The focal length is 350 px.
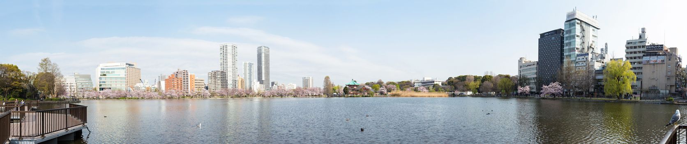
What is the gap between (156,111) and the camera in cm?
4184

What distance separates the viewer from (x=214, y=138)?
1964cm

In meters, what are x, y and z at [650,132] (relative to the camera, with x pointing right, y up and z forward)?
(18.74, -3.67, 21.28)

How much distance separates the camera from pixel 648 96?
70.7 m

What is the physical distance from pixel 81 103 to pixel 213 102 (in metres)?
28.2

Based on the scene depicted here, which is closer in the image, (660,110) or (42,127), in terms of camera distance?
(42,127)

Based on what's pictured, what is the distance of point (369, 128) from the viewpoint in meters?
24.4

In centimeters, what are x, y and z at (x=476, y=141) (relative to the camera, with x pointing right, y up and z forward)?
(715, -373, 1870)

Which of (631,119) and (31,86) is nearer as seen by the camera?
(631,119)

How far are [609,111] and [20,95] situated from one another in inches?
3539

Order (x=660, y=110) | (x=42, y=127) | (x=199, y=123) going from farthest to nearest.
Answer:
(x=660, y=110) > (x=199, y=123) > (x=42, y=127)

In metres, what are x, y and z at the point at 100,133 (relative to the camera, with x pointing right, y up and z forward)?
(-14.54, -3.70, 20.88)

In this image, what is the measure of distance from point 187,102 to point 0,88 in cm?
2927

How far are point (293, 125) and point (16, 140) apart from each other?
16.1m

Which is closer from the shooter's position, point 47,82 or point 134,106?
point 134,106

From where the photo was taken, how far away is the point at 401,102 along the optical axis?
69.1 meters

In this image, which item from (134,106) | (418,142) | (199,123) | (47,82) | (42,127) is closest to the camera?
(42,127)

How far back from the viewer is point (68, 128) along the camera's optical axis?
51.9ft

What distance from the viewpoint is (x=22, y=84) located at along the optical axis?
196 feet

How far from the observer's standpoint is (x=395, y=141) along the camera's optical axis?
19.0 m

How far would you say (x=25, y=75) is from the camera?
2469 inches

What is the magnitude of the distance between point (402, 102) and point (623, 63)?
43075 mm

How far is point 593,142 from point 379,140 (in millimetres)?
11076
